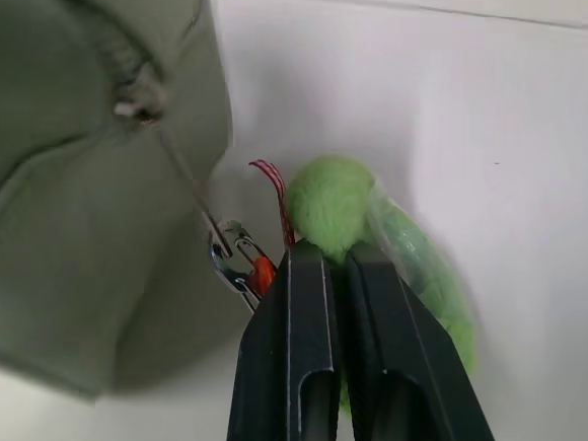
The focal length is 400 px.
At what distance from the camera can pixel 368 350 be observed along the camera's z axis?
0.201ft

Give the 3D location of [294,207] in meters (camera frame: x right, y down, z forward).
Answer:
(0.000, -0.003, 0.094)

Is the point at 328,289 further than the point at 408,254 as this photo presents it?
No

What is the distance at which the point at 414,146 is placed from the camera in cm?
14.7

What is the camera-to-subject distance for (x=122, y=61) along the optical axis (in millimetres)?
68

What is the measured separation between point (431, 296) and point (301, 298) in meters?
0.05

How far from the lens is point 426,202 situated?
0.439ft

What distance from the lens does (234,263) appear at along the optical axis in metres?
0.10

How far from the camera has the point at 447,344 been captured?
0.206 feet

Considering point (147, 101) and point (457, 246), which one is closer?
point (147, 101)

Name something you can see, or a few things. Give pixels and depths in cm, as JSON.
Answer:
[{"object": "green plush keychain", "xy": [337, 202], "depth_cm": 9.1}]

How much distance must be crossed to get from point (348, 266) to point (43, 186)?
0.192ft

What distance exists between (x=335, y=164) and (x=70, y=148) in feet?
0.19

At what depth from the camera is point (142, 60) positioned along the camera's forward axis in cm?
7.1

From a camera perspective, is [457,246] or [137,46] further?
[457,246]

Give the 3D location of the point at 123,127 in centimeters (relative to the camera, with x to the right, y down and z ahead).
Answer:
(-3.2, -1.8, 7.5)

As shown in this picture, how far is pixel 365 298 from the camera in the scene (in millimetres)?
68
